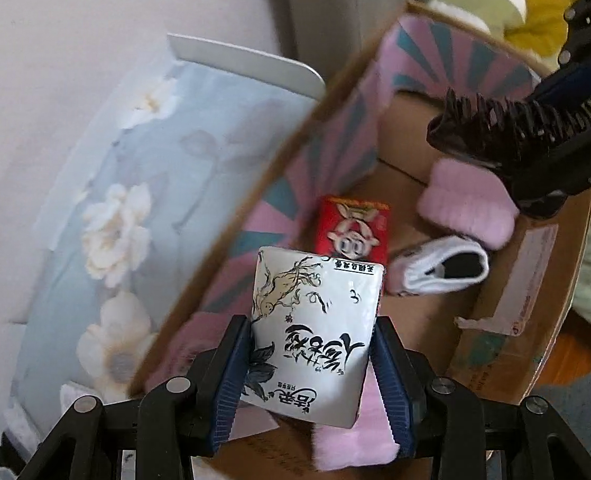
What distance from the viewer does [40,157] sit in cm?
26.5

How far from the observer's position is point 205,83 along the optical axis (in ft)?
1.051

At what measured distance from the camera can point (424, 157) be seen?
0.877 feet

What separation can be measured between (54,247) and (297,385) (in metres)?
0.344

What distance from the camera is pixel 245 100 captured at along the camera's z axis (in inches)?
12.05

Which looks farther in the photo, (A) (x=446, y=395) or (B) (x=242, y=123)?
(B) (x=242, y=123)

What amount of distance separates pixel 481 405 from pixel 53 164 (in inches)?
16.27

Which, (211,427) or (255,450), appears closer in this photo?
(211,427)

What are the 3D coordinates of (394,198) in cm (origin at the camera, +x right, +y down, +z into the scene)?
(8.3, -3.6, 26.4)

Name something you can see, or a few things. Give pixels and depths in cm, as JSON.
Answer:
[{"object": "red packet", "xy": [354, 230], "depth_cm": 22.6}, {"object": "tissue pack", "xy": [317, 336], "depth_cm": 10.8}]

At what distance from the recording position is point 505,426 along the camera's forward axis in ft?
0.189

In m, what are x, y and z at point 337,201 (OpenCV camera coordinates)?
(0.030, -0.028, 0.232)

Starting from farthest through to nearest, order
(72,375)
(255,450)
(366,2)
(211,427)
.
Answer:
(366,2) > (72,375) > (255,450) > (211,427)

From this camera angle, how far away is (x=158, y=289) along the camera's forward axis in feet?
0.886

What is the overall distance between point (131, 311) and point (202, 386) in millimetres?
231

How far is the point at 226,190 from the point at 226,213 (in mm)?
22

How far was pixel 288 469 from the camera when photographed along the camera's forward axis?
0.157 meters

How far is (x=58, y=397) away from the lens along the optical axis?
0.252 metres
